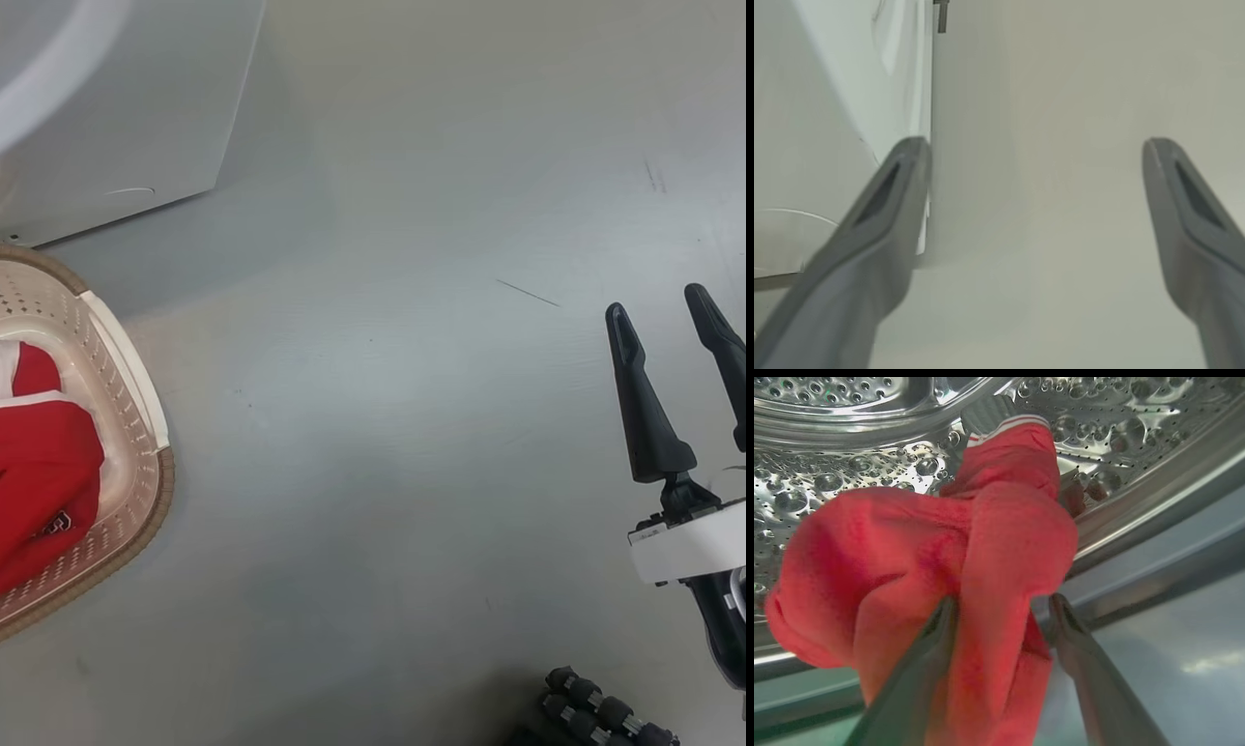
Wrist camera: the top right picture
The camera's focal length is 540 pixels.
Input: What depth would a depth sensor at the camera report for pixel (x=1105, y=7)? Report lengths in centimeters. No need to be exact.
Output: 74 centimeters
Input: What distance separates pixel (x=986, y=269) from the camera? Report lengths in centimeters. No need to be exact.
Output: 51 centimeters
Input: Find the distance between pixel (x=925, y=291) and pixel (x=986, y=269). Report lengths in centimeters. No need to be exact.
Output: 6 centimeters
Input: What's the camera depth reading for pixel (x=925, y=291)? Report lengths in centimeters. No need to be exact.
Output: 51 centimeters
